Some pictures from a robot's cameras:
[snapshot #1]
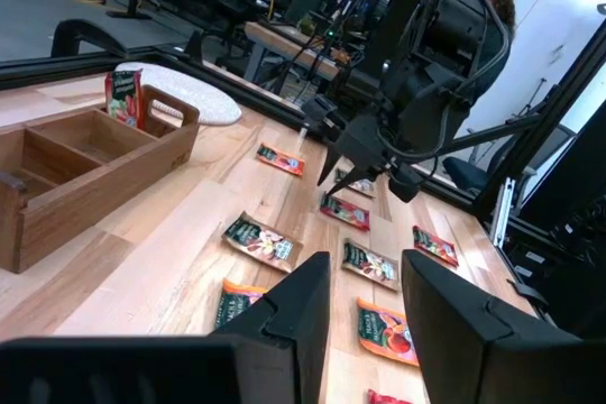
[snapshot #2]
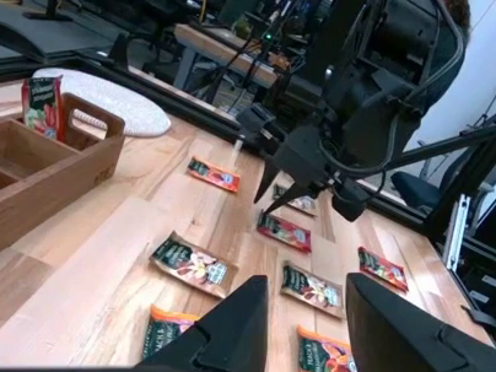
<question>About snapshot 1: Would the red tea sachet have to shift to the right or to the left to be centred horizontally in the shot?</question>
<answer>right</answer>
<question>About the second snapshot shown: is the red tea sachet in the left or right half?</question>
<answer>left</answer>
